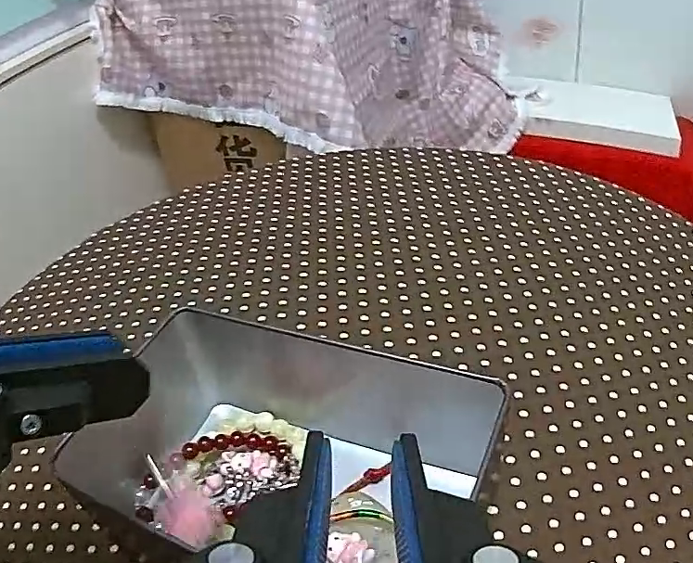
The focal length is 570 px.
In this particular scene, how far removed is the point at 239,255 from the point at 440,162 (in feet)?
0.593

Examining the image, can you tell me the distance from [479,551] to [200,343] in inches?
7.53

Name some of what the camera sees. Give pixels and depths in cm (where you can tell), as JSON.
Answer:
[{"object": "red bead bracelet", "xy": [234, 444]}, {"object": "silver metal tin", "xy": [339, 354], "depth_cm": 21.3}, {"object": "pink charm", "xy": [183, 512], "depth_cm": 22.2}, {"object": "round table", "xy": [637, 354], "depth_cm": 27.4}]

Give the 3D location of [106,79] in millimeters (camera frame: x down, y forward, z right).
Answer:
(-411, 1033, -483)

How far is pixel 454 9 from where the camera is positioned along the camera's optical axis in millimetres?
1180

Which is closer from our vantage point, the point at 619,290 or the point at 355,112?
the point at 619,290

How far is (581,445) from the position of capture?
0.237 meters

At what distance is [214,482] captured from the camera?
0.235 m

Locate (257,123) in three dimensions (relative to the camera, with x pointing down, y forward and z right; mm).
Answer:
(-295, 1035, -166)

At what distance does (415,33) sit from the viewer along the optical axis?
117.3 cm

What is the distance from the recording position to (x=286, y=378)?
23.9 centimetres

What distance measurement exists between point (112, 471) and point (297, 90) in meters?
0.814

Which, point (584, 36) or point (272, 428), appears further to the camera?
point (584, 36)

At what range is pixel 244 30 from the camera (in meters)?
0.928

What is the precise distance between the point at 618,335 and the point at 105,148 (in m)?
1.081

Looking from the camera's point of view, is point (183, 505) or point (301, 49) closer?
point (183, 505)

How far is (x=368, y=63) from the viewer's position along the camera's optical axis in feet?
3.507

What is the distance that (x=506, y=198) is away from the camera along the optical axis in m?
0.404
